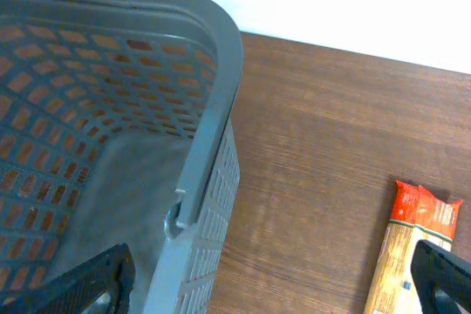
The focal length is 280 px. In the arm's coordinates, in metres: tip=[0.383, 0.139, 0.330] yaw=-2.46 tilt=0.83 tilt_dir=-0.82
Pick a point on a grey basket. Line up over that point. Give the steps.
Grey basket: at (118, 70)
Going straight down, the gripper lands at: (291, 266)
Error right in the image ≈ -0.189 m
Error up in the image ≈ 0.202 m
Image right, in the arm's axes = (cos(yaw), sin(yaw)) = (cos(-2.46), sin(-2.46)) = (-0.777, -0.630)
Image up, in the arm's axes = (-sin(yaw), cos(yaw)) = (0.630, -0.777)
Move = error right × image right + error up × image up = -0.189 × (-0.777, -0.630) + 0.202 × (0.630, -0.777) = (0.274, -0.038) m
New position = tip + move = (0.383, 0.139) + (0.274, -0.038) = (0.657, 0.101) m
Distance to move = √(0.274² + (-0.038)²) = 0.277 m
Lined up already (within 0.02 m)? 0.277 ≥ 0.02, so no
